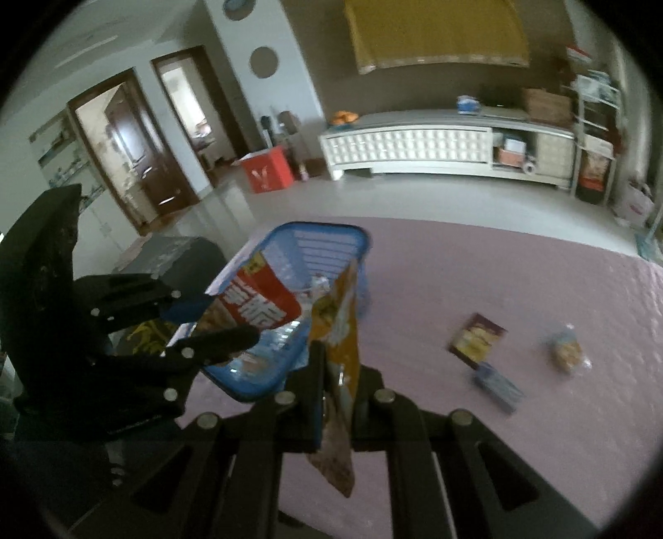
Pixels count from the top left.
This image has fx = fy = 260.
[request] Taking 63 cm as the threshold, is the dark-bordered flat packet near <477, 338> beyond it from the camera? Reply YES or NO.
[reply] NO
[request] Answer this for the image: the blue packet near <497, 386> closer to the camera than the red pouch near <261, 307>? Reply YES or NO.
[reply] NO
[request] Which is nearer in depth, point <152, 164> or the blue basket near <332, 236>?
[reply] The blue basket near <332, 236> is closer.
